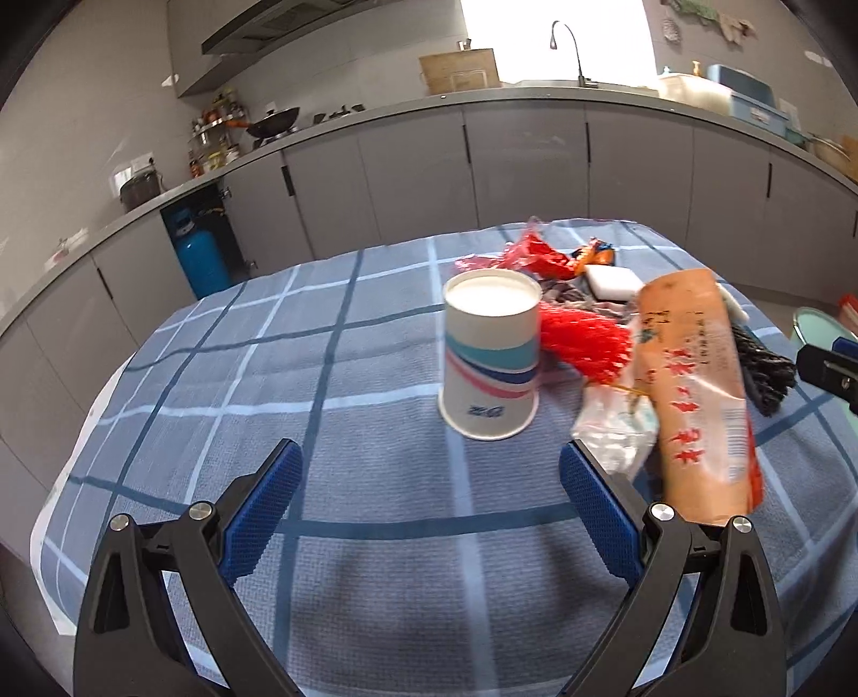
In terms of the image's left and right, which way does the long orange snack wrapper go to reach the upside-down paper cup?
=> left
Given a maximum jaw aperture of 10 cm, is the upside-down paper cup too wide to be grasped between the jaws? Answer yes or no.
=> no
